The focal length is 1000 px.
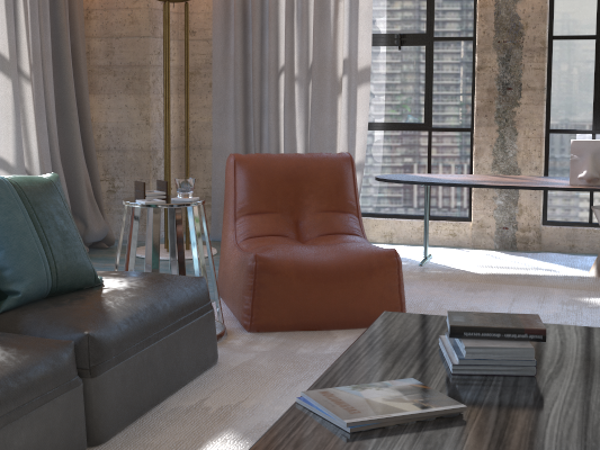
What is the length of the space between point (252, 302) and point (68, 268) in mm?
1257

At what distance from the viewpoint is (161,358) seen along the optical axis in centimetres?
344

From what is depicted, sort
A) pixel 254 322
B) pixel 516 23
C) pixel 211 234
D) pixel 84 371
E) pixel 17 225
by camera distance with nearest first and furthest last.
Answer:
1. pixel 84 371
2. pixel 17 225
3. pixel 254 322
4. pixel 516 23
5. pixel 211 234

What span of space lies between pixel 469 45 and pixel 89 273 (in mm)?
4167

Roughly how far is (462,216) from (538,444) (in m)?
4.90

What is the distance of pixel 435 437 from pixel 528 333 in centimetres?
65

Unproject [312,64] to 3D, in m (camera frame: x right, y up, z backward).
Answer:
(0.08, 1.11, -6.86)

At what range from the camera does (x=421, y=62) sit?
6982 mm

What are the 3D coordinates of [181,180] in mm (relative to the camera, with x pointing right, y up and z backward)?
(-503, 190, -4224)

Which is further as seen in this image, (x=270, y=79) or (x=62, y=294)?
(x=270, y=79)

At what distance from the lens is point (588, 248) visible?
22.2 ft

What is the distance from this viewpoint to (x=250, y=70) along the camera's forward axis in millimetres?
7159

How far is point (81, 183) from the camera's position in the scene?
21.1 ft

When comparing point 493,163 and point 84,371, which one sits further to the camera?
point 493,163

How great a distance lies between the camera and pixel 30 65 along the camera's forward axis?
5968 mm

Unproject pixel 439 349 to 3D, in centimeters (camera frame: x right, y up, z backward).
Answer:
(41, -37, -300)

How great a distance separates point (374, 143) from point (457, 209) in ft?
2.47

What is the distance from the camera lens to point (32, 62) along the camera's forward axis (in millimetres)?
6107

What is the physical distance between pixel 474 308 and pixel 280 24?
2.89m

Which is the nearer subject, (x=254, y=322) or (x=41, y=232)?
(x=41, y=232)

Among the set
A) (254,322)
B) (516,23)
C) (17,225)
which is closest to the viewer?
(17,225)

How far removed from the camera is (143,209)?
7.09 metres

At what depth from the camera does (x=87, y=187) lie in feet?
21.5
